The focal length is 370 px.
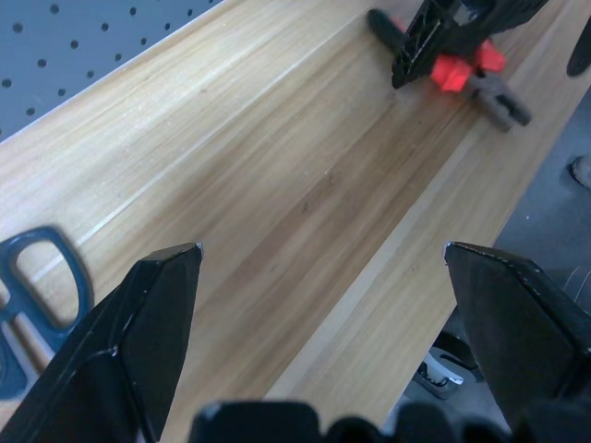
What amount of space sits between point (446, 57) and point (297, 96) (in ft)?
0.363

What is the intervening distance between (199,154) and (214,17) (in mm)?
137

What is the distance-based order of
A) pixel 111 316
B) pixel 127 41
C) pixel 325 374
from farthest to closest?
pixel 127 41, pixel 325 374, pixel 111 316

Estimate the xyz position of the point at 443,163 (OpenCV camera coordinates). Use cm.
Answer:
(10.7, -4.4, 26.2)

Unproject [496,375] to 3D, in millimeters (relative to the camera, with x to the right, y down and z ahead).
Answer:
(45, 34, 80)

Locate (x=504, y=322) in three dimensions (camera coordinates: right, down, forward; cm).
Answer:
(4.5, 2.1, 7.8)

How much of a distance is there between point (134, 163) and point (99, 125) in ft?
0.131

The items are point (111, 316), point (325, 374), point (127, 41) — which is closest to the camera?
point (111, 316)

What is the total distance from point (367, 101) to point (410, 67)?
38mm

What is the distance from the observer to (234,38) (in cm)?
29.2

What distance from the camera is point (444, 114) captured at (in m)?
0.279

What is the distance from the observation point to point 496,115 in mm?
279

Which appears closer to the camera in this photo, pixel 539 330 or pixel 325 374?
pixel 539 330

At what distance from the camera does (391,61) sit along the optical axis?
0.970 feet

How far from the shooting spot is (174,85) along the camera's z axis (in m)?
0.265

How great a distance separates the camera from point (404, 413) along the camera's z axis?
52mm

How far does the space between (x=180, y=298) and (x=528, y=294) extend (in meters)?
0.074

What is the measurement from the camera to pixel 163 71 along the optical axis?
270 mm

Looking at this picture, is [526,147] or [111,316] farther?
[526,147]

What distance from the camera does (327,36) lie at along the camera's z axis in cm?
30.0

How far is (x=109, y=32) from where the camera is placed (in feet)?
0.800

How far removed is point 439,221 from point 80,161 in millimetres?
238
